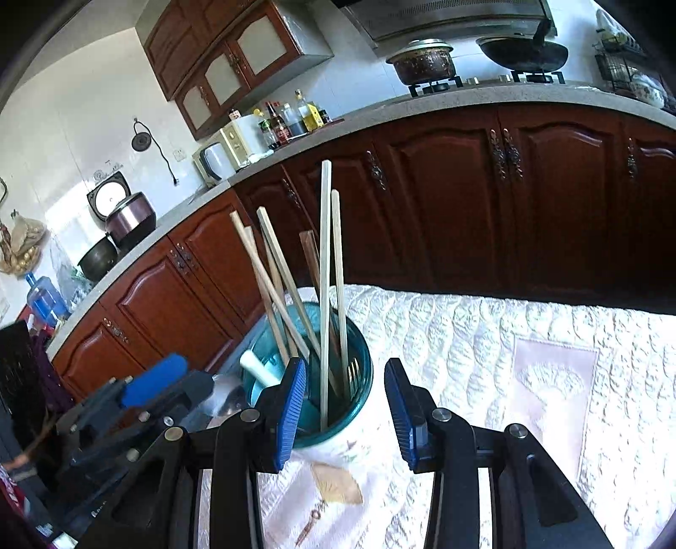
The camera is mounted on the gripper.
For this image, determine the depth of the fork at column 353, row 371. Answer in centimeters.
20.8cm.
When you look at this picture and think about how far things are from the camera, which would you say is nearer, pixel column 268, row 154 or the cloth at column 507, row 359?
The cloth at column 507, row 359.
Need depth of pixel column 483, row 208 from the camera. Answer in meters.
0.680m.
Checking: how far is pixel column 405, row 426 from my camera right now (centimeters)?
8.0cm.
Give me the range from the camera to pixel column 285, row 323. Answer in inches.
9.1in.
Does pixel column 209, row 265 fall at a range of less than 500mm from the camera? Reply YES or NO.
NO.
